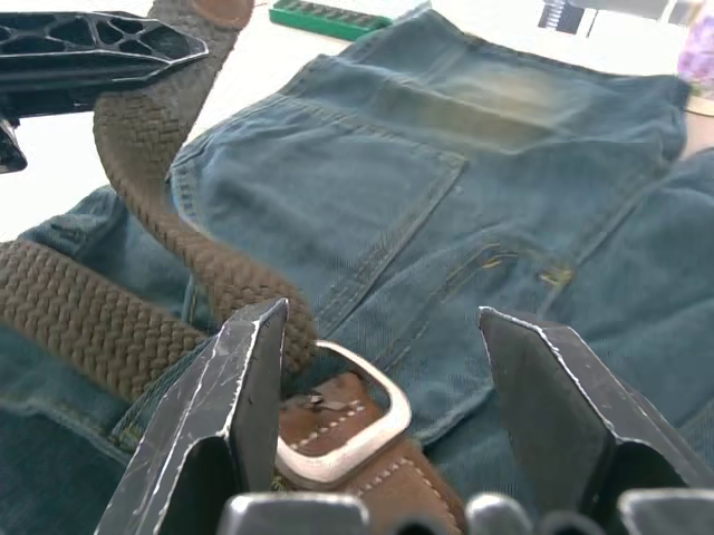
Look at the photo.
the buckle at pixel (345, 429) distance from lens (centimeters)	12.8
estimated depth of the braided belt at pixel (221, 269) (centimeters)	14.5
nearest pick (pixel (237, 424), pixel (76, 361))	pixel (237, 424)
